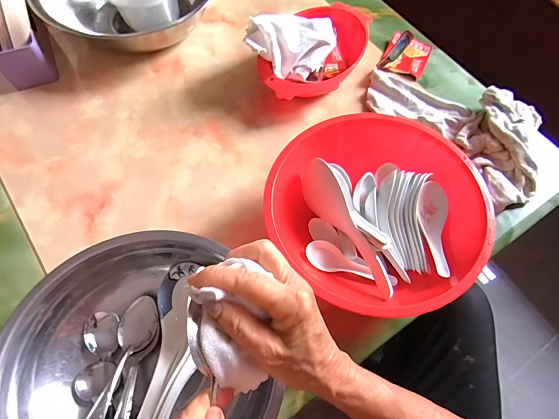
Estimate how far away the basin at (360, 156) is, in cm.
41.8
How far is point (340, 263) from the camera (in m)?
0.402
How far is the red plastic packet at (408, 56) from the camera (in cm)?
55.9
